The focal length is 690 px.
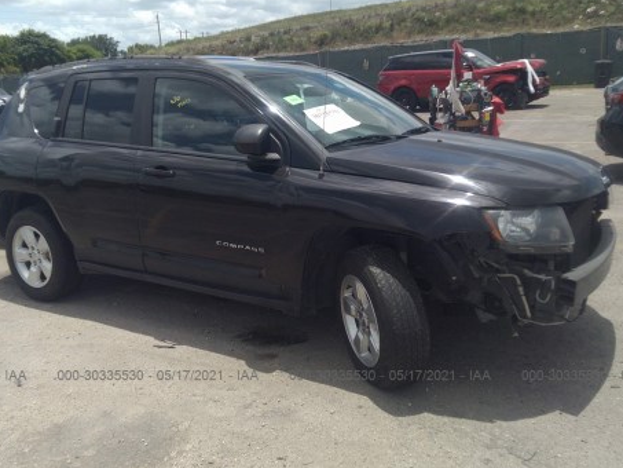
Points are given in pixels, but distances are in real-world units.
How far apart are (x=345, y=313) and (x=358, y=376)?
371mm

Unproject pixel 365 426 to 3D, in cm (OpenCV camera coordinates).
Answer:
(27, 96, 353)

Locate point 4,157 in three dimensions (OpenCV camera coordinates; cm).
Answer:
(-251, -62, 551)

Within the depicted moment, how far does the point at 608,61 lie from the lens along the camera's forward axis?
2513 cm

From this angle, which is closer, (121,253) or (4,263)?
(121,253)

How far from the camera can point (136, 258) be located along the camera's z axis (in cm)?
483

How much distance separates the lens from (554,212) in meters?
3.61

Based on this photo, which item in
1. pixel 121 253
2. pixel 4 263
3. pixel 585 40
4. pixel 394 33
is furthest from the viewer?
pixel 394 33

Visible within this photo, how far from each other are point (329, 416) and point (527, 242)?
1339mm

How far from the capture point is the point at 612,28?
2686 centimetres

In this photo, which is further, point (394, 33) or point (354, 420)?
point (394, 33)

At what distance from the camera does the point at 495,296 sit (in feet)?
11.7

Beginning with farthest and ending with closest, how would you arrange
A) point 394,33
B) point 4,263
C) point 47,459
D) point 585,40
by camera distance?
point 394,33 > point 585,40 > point 4,263 > point 47,459

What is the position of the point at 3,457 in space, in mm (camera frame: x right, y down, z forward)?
(-1519, 1101, 3382)

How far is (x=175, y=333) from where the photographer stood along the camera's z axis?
4.78m

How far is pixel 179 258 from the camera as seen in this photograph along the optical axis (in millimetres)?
4595

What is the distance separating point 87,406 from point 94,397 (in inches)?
4.4

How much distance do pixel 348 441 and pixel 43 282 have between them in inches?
123

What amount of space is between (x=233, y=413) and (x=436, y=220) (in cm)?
148

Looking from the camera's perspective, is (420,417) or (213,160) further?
(213,160)

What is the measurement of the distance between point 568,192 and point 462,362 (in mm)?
1171

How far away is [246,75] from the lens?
447cm

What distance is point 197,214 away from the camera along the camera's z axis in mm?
4403
